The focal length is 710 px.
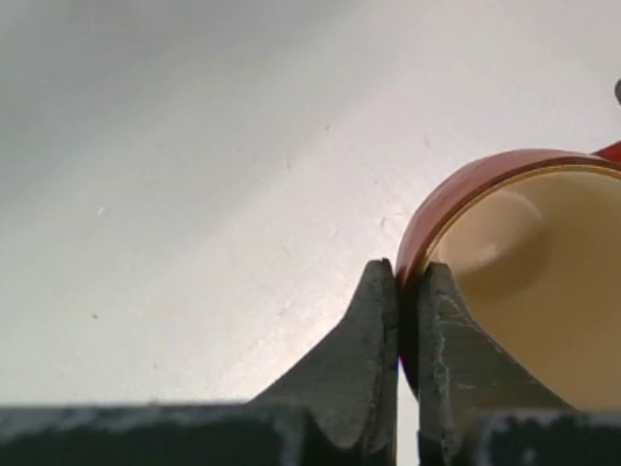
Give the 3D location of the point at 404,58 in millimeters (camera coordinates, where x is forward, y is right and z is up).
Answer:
(274, 37, 69)

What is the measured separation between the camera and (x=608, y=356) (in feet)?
0.490

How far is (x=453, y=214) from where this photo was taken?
12.8 centimetres

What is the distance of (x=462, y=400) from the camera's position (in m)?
0.077

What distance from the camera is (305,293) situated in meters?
0.273

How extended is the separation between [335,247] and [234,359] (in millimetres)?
55

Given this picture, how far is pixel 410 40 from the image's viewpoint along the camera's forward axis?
0.899ft

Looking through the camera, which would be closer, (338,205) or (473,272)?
(473,272)

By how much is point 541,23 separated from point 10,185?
0.213 m

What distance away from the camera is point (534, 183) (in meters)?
0.148

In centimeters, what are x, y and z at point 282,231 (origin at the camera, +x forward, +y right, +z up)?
(26.7, -0.9, 0.1)

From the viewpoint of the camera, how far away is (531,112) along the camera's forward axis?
0.964 feet

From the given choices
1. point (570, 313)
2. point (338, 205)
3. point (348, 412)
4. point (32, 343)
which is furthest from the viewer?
point (338, 205)

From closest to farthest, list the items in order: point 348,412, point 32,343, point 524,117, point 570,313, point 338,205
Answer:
point 348,412, point 570,313, point 32,343, point 338,205, point 524,117

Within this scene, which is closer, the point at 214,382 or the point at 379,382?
the point at 379,382

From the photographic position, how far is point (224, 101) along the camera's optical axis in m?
0.255

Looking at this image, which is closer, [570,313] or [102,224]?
[570,313]

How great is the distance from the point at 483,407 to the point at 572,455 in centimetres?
4.5

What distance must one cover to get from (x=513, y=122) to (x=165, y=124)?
14.2 centimetres

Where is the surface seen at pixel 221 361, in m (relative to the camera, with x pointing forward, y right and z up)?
(0.266, -0.031, -0.046)

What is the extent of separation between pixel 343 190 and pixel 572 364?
5.34 inches

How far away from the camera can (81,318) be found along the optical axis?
25.0 centimetres

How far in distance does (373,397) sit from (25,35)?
0.199m
